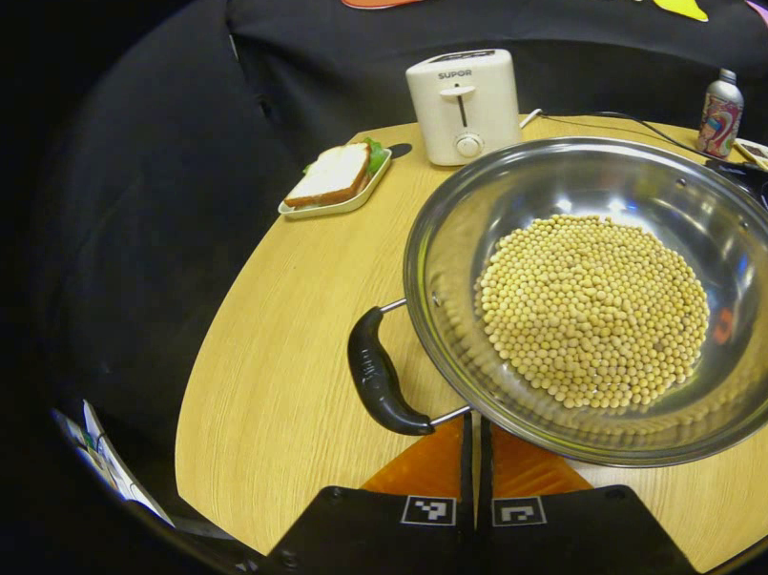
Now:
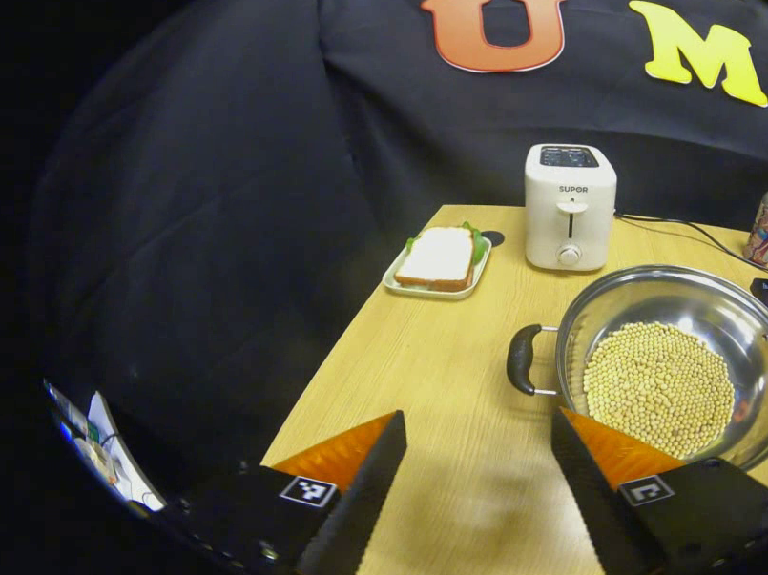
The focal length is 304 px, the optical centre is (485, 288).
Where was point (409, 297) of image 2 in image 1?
[304, 220]
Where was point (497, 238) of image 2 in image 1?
[403, 149]
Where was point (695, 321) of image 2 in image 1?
[635, 206]
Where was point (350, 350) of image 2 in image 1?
[245, 285]
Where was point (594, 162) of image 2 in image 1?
[494, 56]
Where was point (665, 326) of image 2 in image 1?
[596, 217]
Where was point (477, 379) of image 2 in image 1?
[357, 290]
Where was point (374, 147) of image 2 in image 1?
[285, 95]
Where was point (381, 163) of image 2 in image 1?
[293, 109]
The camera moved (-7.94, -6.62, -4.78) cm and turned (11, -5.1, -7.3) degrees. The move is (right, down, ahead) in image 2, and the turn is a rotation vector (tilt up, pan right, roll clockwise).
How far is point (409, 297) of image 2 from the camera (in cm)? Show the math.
Match in image 1: (304, 220)
Lens distortion: too large to triangulate
Depth by eye: about 39.6 cm
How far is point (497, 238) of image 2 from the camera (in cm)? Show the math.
Match in image 1: (403, 149)
Lens distortion: too large to triangulate
Depth by eye: about 50.3 cm
